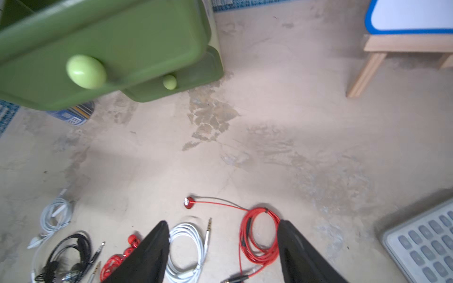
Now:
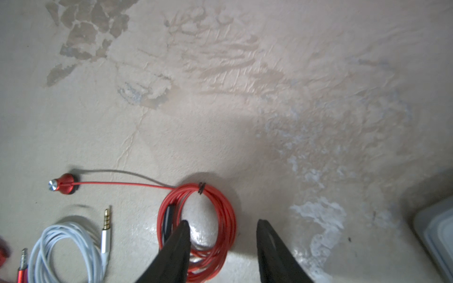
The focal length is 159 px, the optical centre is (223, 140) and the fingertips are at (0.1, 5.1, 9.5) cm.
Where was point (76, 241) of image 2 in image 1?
[191, 236]
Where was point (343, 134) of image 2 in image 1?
[338, 189]
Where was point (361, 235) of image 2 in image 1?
[354, 245]
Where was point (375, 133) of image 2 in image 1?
[354, 190]
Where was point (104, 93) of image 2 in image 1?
[213, 157]
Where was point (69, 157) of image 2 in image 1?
[190, 188]
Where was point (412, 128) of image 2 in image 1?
[372, 190]
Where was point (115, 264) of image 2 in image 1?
[210, 255]
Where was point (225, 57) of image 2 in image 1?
[277, 147]
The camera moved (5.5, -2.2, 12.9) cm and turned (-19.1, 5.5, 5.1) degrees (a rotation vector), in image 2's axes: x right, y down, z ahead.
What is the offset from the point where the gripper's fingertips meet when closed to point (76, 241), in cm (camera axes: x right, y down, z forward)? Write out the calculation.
Same point in image 1: (191, 236)
Lens distortion: small
Corrected for the turn = (191, 236) rotated by (19.1, -5.5, -5.1) degrees = (185, 178)
Disparity in x = 185 − 76 = 109 px
Pixels from centre = 185 − 223 = -38 px
Depth = (focal length × move right − pixels from centre × move ahead) / disparity = (159 × 5.5 − (-38) × 12.9) / 109 = (874.5 − (-490.2)) / 109 = 1364.7 / 109 = 12.5 cm
Right of the camera ≈ -11.6 cm
Down from the camera ≈ 7.5 cm
Offset = (right, down, depth) − fingertips = (-11.6, 7.5, 12.5) − (0.1, 5.1, 9.5) = (-11.7, 2.4, 3.0) cm
Between the fingers? no
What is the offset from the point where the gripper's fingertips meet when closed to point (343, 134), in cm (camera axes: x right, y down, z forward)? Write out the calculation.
Same point in image 1: (338, 189)
Lens distortion: small
Corrected for the turn = (338, 189) rotated by (19.1, -5.5, -5.1) degrees = (314, 125)
Disparity in x = 314 − 343 = -29 px
Pixels from centre = 314 − 223 = 91 px
Depth = (focal length × move right − pixels from centre × move ahead) / disparity = (159 × 5.5 − 91 × 12.9) / (-29) = (874.5 − 1173.9) / (-29) = -299.4 / (-29) = 10.3 cm
Right of the camera = (x − centre x) × depth / focal length = (343 − 223) × 10.3 / 159 = 7.8 cm
Down from the camera = (y − centre y) × depth / focal length = (134 − 140) × 10.3 / 159 = -0.4 cm
Offset = (right, down, depth) − fingertips = (7.8, -0.4, 10.3) − (0.1, 5.1, 9.5) = (7.7, -5.5, 0.8) cm
Between the fingers? no
